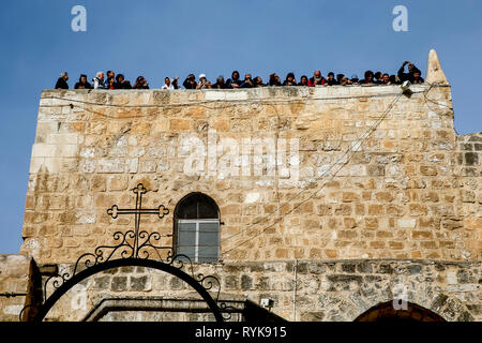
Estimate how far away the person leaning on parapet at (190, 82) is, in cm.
1234.4
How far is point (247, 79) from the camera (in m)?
12.211
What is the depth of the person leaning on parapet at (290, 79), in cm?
1227.0
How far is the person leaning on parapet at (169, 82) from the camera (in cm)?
1281.2
